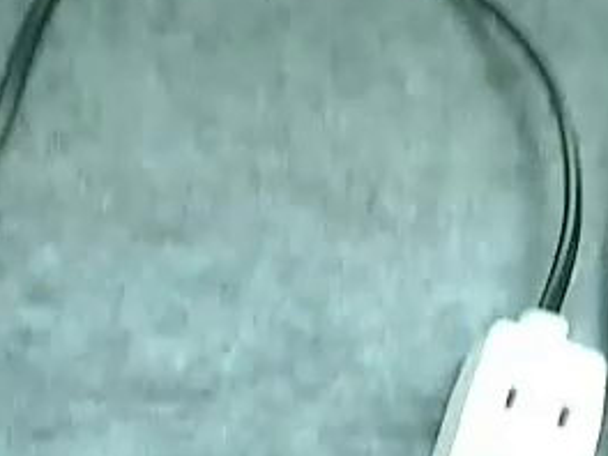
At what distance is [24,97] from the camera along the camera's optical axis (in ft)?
0.854

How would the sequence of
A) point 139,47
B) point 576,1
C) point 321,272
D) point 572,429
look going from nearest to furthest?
point 572,429, point 321,272, point 139,47, point 576,1

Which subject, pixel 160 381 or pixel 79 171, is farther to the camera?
pixel 79 171

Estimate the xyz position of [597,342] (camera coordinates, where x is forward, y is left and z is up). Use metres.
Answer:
(0.250, -0.070, -0.027)

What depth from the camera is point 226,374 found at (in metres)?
0.234

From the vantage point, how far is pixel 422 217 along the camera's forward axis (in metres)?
0.259

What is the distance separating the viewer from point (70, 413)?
0.741 feet

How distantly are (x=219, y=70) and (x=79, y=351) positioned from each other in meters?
0.084

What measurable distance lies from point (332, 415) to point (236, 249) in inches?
1.83

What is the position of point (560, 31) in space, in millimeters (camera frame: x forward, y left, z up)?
(290, -70, 53)

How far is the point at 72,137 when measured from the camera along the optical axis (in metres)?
0.257

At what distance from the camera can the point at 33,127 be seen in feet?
0.844

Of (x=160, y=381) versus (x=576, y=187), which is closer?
(x=160, y=381)

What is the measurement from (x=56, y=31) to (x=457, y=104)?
105mm

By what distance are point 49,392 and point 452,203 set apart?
0.109 m

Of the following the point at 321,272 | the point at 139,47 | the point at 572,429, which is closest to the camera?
the point at 572,429

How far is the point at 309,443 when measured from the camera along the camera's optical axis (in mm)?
230

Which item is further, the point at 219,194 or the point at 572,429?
the point at 219,194

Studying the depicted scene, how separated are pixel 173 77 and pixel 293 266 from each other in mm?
60

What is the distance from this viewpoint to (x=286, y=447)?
22.8cm

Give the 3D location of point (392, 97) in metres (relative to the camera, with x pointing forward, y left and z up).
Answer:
(0.274, -0.023, 0.034)

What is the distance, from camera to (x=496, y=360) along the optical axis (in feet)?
0.733

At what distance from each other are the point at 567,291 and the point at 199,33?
11.5cm
